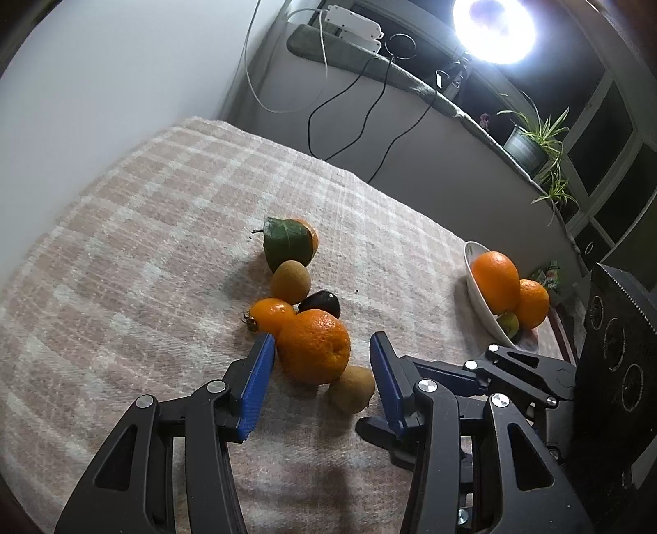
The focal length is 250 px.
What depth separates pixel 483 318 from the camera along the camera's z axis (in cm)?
24.0

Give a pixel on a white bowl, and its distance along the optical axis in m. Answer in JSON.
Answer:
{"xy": [480, 304], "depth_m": 0.235}

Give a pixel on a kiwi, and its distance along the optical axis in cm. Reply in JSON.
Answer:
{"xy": [352, 389], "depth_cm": 12.3}

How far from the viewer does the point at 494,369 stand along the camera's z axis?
0.398 feet

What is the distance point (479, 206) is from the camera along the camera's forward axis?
628 millimetres

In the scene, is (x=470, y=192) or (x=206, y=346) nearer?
(x=206, y=346)

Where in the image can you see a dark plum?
(320, 303)

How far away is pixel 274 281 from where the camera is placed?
0.151m

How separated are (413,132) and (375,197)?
32.8cm

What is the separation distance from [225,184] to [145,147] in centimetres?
11.0

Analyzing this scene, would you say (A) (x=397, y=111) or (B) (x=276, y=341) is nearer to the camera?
(B) (x=276, y=341)

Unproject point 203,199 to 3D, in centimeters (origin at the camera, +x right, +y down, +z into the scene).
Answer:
(-9.9, -6.0, 18.5)

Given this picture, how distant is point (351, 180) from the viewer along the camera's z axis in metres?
0.319

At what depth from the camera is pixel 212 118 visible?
386 mm

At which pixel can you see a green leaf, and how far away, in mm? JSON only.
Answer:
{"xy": [288, 243], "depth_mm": 154}

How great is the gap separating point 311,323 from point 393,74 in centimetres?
56.0

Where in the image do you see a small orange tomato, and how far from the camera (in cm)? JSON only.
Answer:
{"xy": [271, 314], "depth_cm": 13.2}

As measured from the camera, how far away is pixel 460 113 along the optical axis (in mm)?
444

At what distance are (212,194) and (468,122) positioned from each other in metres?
0.600

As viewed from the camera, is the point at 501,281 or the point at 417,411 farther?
the point at 501,281

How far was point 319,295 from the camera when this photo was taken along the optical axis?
6.25 inches

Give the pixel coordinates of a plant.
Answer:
(530, 140)

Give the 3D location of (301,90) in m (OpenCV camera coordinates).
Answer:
(-0.050, -0.406, 0.451)
